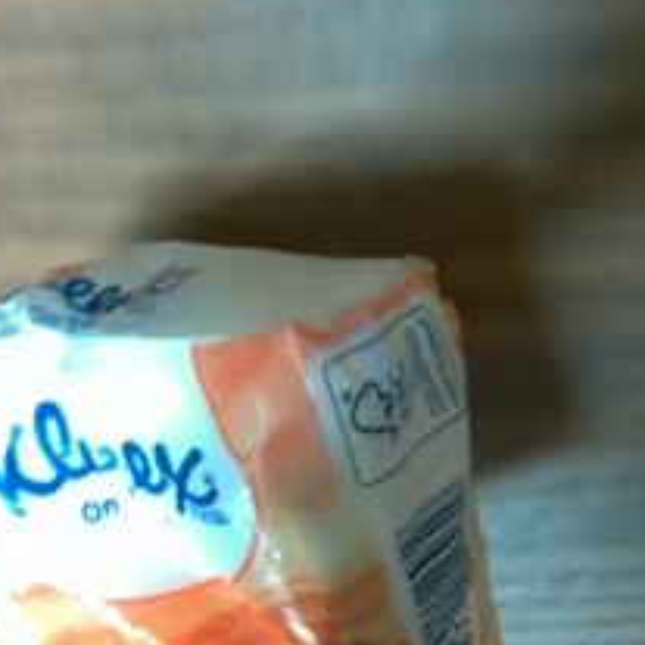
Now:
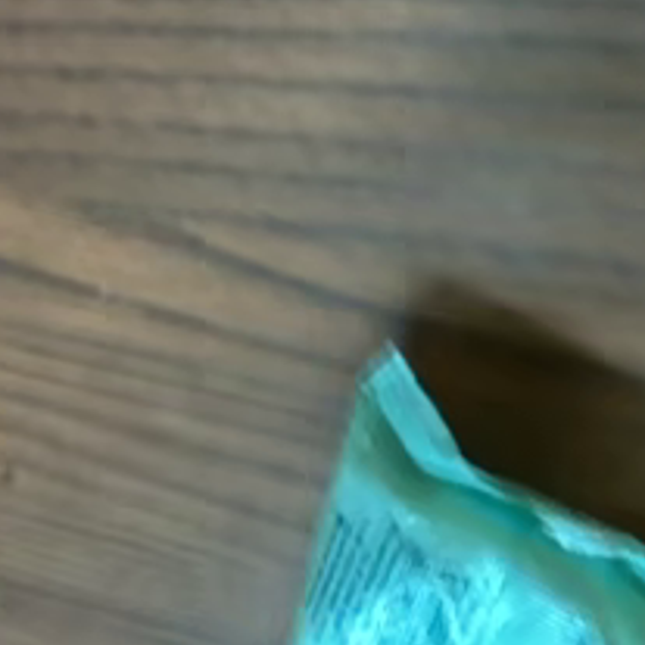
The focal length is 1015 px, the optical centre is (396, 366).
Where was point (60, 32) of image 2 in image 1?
out of view
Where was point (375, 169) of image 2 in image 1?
out of view
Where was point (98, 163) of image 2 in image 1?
out of view
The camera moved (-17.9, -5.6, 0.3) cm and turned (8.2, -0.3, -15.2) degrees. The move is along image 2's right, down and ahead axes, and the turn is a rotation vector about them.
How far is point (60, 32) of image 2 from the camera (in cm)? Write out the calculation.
Same point in image 1: out of view, so can't triangulate
Depth: about 16.5 cm
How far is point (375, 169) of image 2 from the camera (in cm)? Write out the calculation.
Same point in image 1: out of view, so can't triangulate
Depth: about 15.7 cm
